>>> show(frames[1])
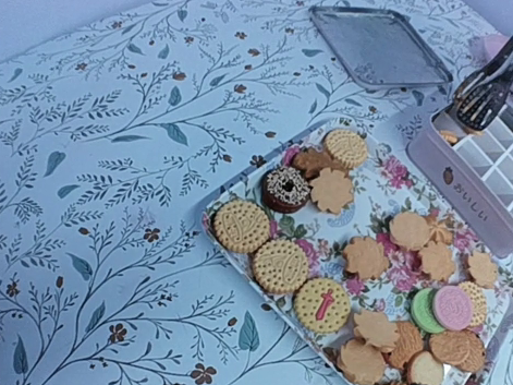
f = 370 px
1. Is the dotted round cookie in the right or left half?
right
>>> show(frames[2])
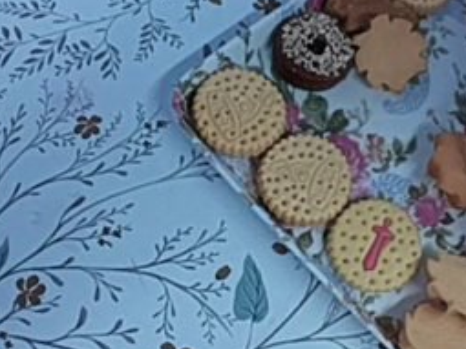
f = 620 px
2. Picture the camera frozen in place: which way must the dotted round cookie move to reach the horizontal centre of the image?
left
